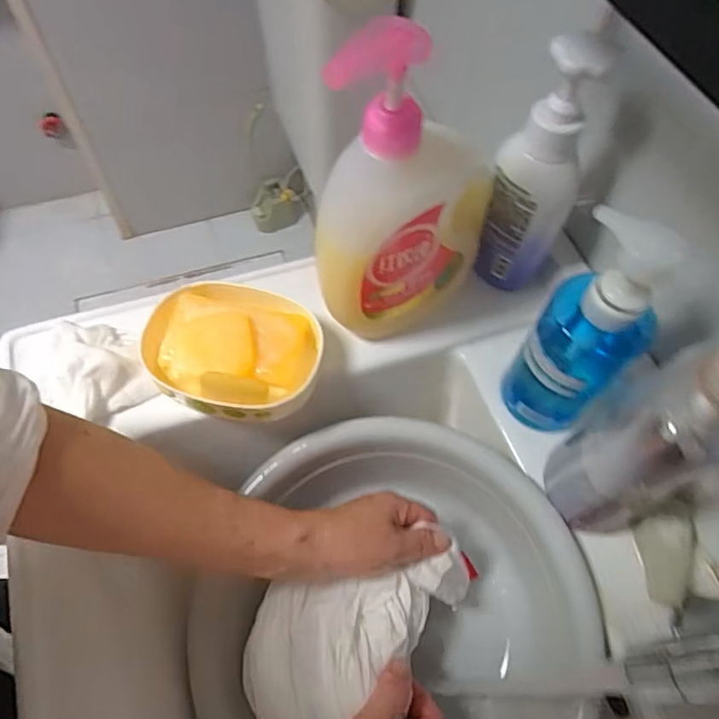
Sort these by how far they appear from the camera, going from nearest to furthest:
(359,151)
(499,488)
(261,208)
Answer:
(359,151), (499,488), (261,208)

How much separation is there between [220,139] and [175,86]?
0.170m

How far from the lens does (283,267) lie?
507 millimetres

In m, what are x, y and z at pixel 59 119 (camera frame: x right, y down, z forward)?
(-0.803, -0.643, 1.476)

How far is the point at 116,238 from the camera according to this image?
1.696 metres

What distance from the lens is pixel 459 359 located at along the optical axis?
1.566 feet

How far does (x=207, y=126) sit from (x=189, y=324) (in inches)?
50.27

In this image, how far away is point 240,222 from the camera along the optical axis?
1.680 m

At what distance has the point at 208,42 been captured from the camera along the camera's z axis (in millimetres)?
1289

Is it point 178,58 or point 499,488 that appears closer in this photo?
point 499,488

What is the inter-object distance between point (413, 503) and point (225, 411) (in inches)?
6.30

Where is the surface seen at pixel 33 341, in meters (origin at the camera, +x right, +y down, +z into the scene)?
(-0.268, -0.014, 0.454)

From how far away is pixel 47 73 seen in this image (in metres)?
1.354

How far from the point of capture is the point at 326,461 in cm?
47.1

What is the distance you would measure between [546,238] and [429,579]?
285 millimetres

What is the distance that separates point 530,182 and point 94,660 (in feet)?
1.626

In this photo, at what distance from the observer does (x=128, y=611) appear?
0.444 m

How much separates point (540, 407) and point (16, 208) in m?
1.765

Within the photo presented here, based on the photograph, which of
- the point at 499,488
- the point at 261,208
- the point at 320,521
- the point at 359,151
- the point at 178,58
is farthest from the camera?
the point at 261,208

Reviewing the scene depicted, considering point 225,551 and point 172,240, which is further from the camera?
point 172,240

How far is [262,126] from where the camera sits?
1.479 metres

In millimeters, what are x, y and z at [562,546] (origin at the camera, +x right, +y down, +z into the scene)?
(150, 139, 408)

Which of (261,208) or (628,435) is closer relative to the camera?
(628,435)
